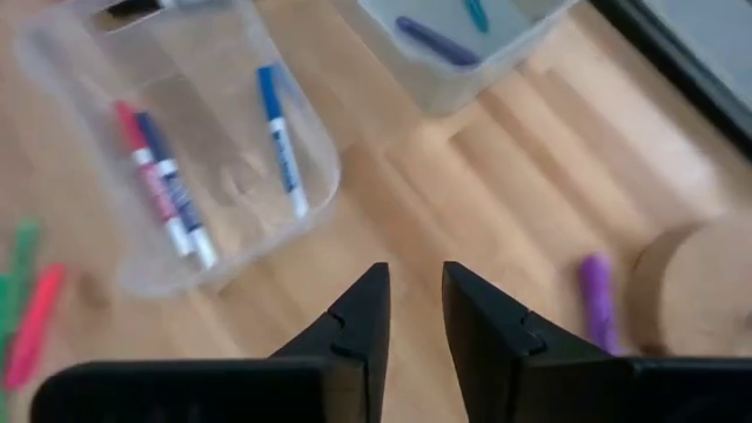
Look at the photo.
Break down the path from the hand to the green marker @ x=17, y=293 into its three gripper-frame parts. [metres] left by 0.279; down by 0.097; forward by 0.141
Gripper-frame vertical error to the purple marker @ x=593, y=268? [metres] down by 0.081
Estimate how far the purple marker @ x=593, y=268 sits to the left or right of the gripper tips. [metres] right by 0.144
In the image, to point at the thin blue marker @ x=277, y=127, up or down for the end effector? up
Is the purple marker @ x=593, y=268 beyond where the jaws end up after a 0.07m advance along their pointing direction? yes
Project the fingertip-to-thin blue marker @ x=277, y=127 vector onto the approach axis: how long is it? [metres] 0.203
